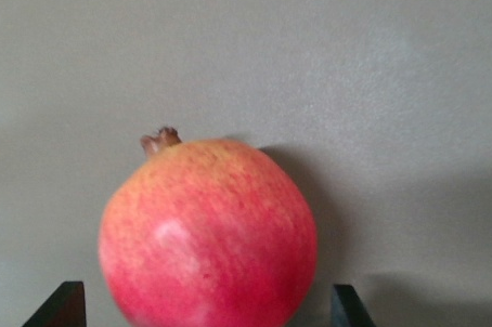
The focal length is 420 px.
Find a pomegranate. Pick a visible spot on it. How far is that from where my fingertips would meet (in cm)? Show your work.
Where the fingertips would meet: at (212, 293), depth ≈ 16.4 cm
Pomegranate: at (207, 243), depth ≈ 12.6 cm
Forward = object depth - fingertip depth = 12.6 - 16.4 = -3.8 cm
Right of the fingertips ≈ 0.1 cm
Down from the fingertips ≈ -2.9 cm
Total distance = √(forward² + right² + down²) = √((-3.8)² + 0.1² + (-2.9)²) = 4.8 cm
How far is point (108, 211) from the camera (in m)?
0.148
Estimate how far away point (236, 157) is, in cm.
14.2
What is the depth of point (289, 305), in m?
0.137
